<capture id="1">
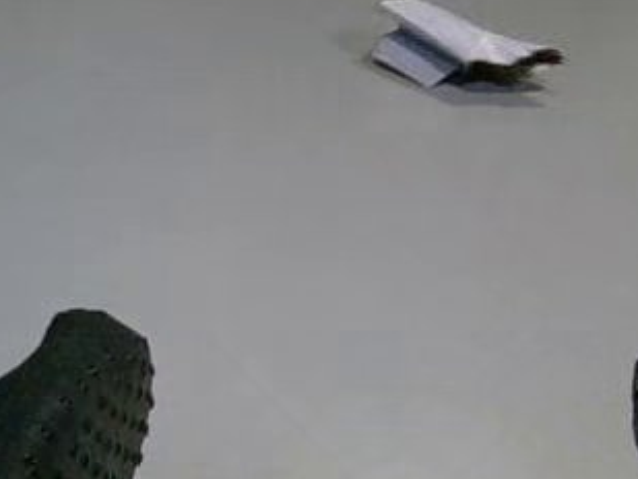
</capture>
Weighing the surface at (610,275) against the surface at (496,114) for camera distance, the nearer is the surface at (610,275).
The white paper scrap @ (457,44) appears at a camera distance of 17.3 inches.
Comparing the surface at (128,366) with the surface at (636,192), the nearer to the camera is the surface at (128,366).
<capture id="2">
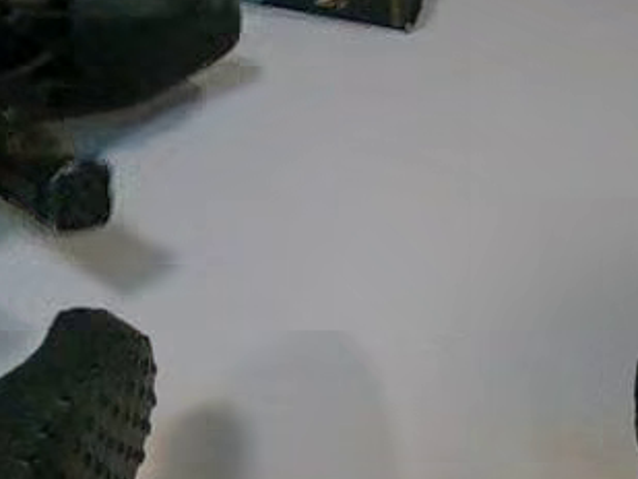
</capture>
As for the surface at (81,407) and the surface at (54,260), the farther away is the surface at (54,260).
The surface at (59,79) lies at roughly 6.9 inches from the camera.
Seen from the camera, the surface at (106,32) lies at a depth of 7.0 inches.
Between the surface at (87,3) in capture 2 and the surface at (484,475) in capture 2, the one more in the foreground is the surface at (484,475) in capture 2.
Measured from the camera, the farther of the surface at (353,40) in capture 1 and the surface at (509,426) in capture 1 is the surface at (353,40) in capture 1.
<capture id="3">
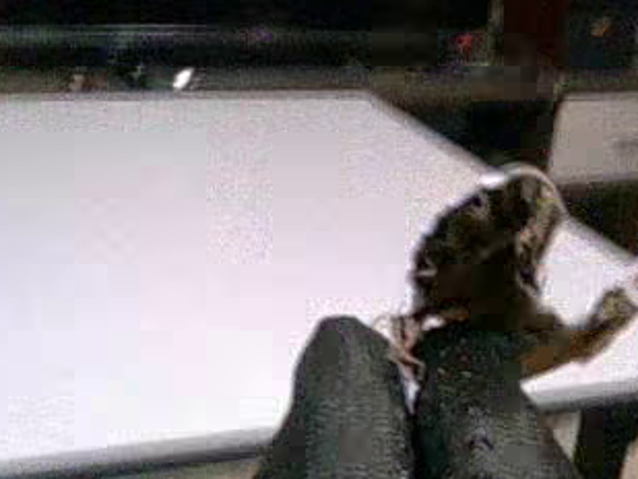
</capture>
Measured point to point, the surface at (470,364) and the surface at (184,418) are 11.2 inches apart.
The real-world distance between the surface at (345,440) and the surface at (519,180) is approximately 1.5 inches.
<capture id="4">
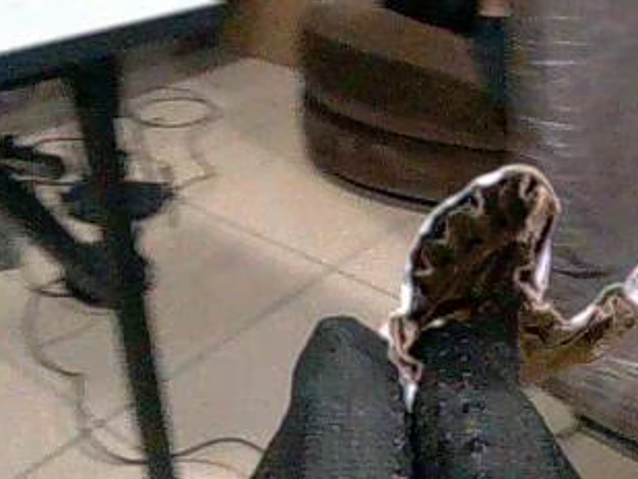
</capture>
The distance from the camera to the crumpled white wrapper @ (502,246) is 3.8 inches.
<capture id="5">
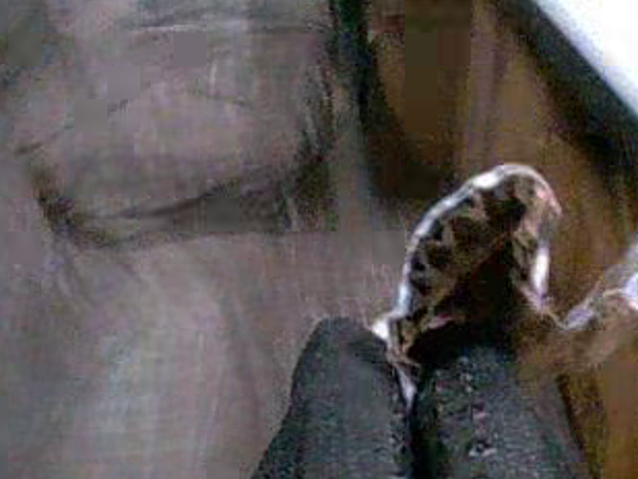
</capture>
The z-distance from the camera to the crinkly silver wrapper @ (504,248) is 3.4 inches.
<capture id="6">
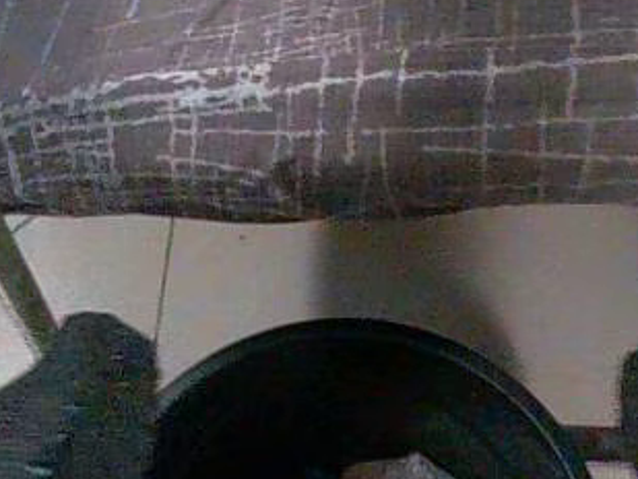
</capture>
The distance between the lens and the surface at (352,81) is 10.7 inches.
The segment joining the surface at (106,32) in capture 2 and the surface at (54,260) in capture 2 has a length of 2.0 inches.
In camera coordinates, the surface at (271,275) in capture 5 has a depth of 26.8 inches.
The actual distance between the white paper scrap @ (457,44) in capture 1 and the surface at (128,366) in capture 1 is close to 14.8 inches.
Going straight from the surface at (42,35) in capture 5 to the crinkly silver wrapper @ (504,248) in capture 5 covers 43.8 inches.
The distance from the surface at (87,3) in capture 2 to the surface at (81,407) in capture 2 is 4.6 inches.
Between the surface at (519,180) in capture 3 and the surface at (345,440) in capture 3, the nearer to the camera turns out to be the surface at (345,440) in capture 3.
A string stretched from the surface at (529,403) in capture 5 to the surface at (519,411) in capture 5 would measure 0.1 inches.
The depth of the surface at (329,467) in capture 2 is 5.4 inches.
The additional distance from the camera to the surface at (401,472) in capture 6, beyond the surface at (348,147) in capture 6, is 9.1 inches.
